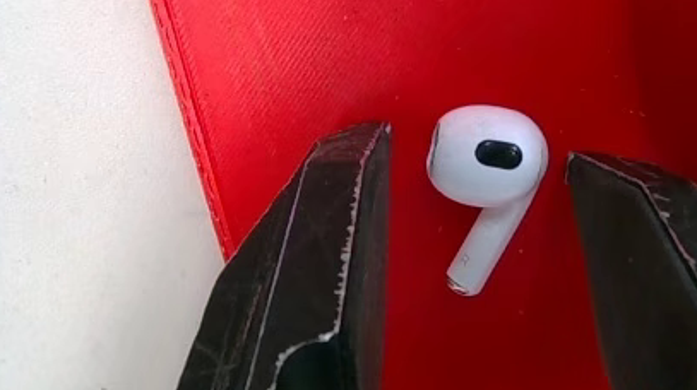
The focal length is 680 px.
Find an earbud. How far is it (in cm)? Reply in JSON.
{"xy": [487, 154], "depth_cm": 10.0}
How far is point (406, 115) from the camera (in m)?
0.104
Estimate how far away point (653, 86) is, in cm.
10.2
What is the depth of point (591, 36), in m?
0.105
